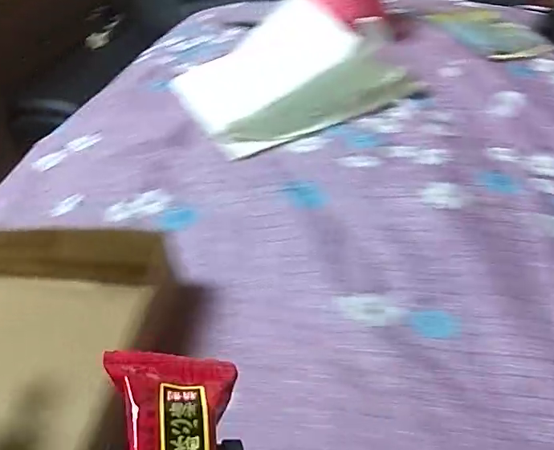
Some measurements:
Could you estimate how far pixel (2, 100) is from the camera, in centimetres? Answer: Somewhere near 123 cm.
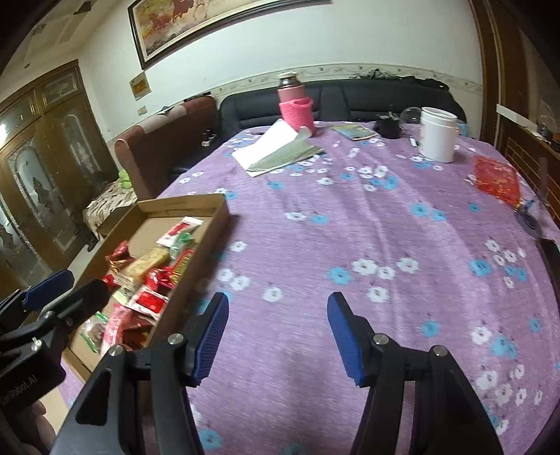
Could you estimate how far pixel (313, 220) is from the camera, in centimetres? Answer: Somewhere near 28 cm.
